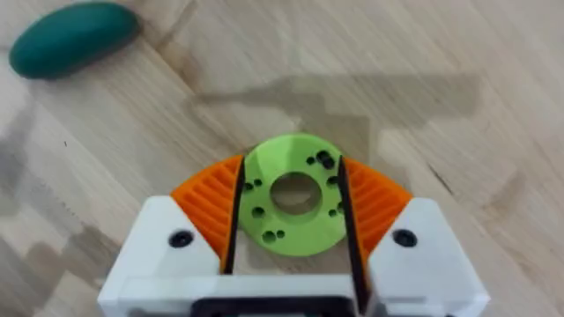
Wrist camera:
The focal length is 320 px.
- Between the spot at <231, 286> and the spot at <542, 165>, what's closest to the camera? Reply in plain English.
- It's the spot at <231, 286>.
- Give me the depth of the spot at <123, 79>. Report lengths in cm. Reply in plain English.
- It's 23.8 centimeters away.
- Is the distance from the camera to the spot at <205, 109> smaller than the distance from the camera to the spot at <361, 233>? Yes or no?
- No
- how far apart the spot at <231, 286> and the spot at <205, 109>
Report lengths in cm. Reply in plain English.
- Straight line: 15.4 centimeters.
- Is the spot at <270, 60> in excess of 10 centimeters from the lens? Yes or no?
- Yes
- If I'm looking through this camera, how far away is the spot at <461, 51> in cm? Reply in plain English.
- I'd estimate 22.4 centimeters.
